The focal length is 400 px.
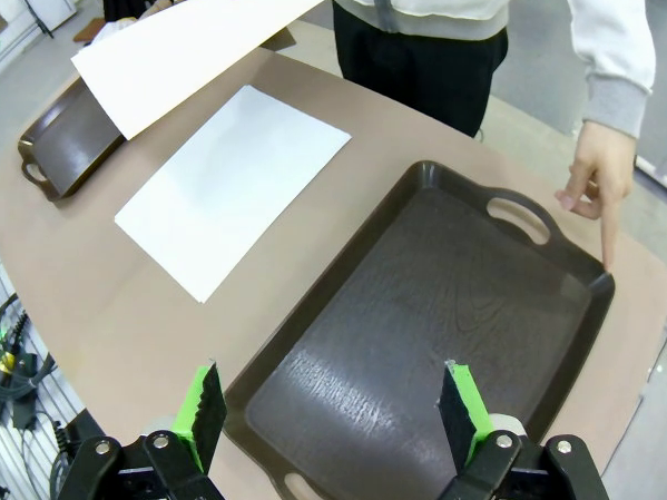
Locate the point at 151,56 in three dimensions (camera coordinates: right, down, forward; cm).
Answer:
(-19.9, -21.4, 37.6)

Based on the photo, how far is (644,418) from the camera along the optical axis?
1.072m

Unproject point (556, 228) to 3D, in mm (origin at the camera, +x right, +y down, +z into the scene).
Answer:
(257, -25, 416)

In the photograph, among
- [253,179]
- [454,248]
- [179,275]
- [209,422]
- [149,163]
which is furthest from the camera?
[149,163]

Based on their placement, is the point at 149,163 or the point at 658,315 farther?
the point at 149,163

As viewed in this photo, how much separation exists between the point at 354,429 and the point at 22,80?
368.7 centimetres

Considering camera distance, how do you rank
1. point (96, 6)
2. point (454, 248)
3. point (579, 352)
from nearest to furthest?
point (579, 352) → point (454, 248) → point (96, 6)

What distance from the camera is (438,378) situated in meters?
0.387

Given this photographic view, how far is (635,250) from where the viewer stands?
0.420 m

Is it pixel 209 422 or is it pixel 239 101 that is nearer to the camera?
pixel 209 422

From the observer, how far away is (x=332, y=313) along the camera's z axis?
43.0 cm

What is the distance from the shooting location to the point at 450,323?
1.347 feet

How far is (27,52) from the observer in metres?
2.653

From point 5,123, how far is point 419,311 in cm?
328.7

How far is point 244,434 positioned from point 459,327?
0.250 metres

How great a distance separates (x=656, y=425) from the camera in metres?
1.047

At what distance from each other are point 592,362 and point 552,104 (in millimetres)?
1726

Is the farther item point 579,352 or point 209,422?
point 579,352

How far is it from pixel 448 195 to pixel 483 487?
43.1 centimetres

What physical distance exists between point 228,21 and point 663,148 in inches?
84.11

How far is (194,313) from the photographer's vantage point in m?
0.455

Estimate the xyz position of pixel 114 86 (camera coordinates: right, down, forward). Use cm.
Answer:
(-23.0, -17.3, 35.4)

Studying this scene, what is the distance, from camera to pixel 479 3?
482mm
